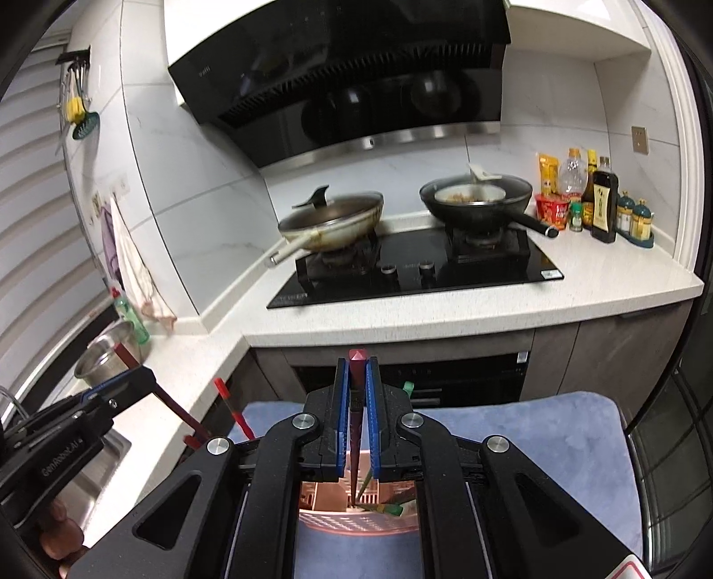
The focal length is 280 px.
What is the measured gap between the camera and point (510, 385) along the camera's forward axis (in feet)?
1.95

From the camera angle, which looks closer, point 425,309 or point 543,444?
point 543,444

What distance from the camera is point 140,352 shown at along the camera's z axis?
2.085ft

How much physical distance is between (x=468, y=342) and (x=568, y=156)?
81.5cm

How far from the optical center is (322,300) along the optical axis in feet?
2.25

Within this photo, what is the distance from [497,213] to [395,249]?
36.2 cm

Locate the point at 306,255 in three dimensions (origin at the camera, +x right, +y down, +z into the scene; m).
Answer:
(-0.155, -0.130, 0.803)

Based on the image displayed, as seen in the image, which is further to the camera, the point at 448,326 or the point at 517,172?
the point at 517,172

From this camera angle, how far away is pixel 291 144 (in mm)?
830

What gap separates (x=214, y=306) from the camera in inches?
28.11

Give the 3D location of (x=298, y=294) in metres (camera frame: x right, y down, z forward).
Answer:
(-0.164, -0.015, 0.741)

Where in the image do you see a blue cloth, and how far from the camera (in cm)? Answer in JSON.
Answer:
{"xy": [557, 428], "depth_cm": 30.2}

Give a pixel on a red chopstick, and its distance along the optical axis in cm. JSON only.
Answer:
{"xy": [232, 410], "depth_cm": 23.9}

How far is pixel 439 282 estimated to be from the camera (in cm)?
62.8

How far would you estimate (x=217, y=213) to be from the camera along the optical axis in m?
0.76

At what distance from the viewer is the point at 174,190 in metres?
0.58

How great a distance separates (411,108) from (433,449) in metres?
0.90

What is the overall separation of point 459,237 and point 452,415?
52.6cm

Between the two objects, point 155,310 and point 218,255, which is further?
point 218,255
